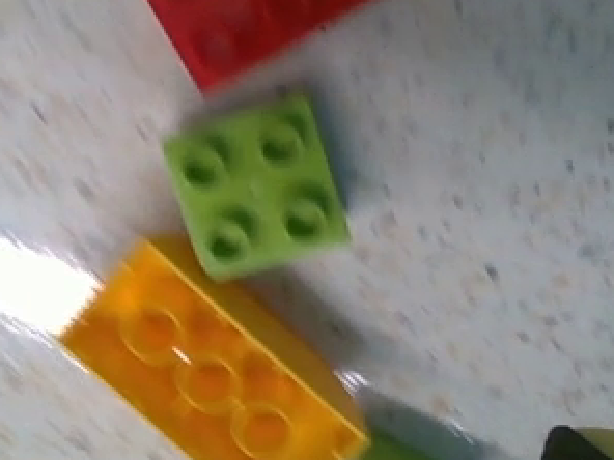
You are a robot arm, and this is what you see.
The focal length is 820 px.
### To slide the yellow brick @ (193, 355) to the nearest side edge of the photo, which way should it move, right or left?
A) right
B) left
B

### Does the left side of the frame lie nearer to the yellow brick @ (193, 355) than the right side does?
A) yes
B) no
A

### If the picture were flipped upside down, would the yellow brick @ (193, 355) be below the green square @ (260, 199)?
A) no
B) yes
A

